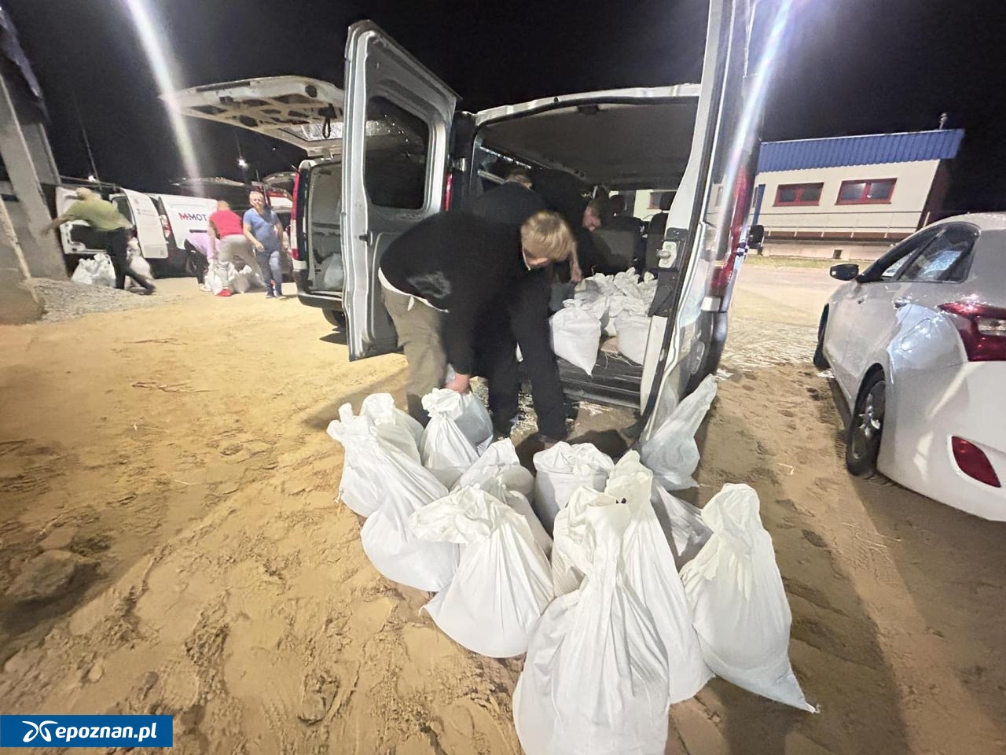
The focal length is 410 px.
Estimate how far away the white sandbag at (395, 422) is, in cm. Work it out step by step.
Endpoints: (363, 400), (419, 457)
Actual size ≈ 36.1 cm
Size in pixels = sqrt((419 - 363)^2 + (457 - 400)^2) = 80 px
Depth = focal length * actual size / size in pixels = 410 * 36.1 / 80 = 185.0 cm
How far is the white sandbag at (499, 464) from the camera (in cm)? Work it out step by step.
Endpoints: (455, 485), (533, 485)
Actual size ≈ 31.5 cm
Size in pixels = 533 - 455 = 78 px
Depth = focal length * actual size / size in pixels = 410 * 31.5 / 78 = 165.6 cm
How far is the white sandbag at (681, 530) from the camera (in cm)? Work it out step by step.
Endpoints: (654, 479), (686, 563)
Actual size ≈ 31.8 cm
Size in pixels = sqrt((686 - 654)^2 + (563 - 479)^2) = 90 px
Depth = focal length * actual size / size in pixels = 410 * 31.8 / 90 = 144.9 cm
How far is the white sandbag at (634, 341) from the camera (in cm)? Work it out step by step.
Endpoints: (632, 314), (632, 362)
Actual size ≈ 34.4 cm
Size in pixels = 362 - 314 = 48 px
Depth = focal length * actual size / size in pixels = 410 * 34.4 / 48 = 293.8 cm
